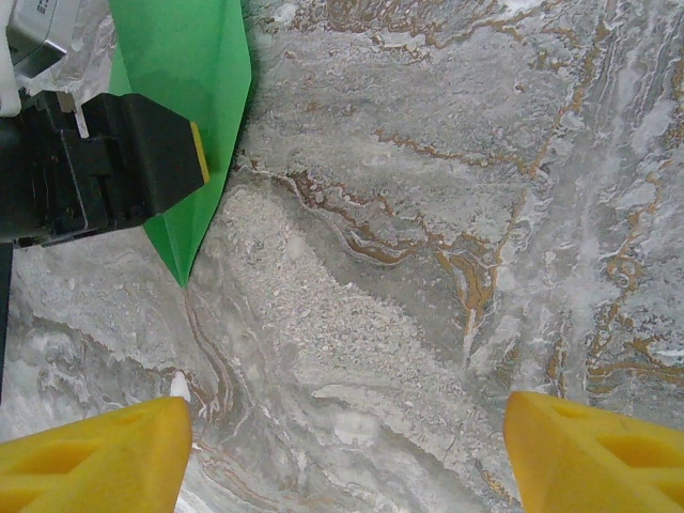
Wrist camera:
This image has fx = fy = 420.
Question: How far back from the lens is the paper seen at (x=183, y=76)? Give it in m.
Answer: 0.259

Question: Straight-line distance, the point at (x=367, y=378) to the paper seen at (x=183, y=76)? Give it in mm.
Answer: 213

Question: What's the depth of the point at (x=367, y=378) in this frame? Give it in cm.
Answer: 18.7

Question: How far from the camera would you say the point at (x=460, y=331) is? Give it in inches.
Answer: 6.5

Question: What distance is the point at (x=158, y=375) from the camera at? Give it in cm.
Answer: 27.9

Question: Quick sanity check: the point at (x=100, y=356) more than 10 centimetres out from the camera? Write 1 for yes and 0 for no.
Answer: 1

